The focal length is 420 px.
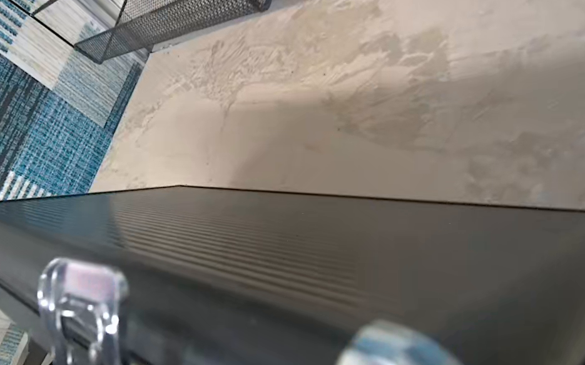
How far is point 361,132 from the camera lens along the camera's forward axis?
37.8 centimetres

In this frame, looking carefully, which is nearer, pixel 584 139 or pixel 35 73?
pixel 584 139

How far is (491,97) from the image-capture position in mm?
336

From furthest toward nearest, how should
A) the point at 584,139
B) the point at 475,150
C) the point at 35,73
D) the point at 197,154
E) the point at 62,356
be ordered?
the point at 35,73 > the point at 197,154 > the point at 475,150 > the point at 584,139 > the point at 62,356

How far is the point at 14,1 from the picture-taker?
1.871ft

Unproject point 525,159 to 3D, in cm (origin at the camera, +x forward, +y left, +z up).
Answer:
(30.6, -13.2, 1.2)

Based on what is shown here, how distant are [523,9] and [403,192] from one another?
0.143m

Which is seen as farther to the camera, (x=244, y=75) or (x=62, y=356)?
(x=244, y=75)

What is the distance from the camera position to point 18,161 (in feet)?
1.922

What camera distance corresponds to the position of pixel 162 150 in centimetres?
53.8

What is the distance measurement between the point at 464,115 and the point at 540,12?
3.10 inches

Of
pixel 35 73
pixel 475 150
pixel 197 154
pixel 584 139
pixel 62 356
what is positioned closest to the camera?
pixel 62 356

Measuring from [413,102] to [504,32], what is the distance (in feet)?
0.226

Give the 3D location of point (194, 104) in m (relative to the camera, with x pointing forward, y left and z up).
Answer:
(0.543, 0.129, 0.096)

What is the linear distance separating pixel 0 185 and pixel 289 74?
46.7 centimetres

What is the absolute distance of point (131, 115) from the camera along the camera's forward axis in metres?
0.631

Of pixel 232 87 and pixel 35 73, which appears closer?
pixel 232 87

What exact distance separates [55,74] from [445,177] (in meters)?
0.594

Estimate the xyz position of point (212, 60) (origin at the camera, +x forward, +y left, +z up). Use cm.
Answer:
(56.6, 11.1, 15.3)

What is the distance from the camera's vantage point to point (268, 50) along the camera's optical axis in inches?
19.83

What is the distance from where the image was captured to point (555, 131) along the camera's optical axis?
0.306 meters

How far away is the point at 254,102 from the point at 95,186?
296 millimetres

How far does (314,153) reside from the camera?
0.395 meters
